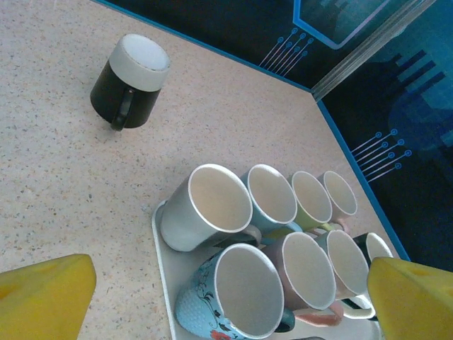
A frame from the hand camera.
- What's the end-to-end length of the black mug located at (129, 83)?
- The span of the black mug located at (129, 83) along its longest direction is 12.4 cm.
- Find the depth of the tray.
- In camera coordinates, the tray has a depth of 32.9 cm.
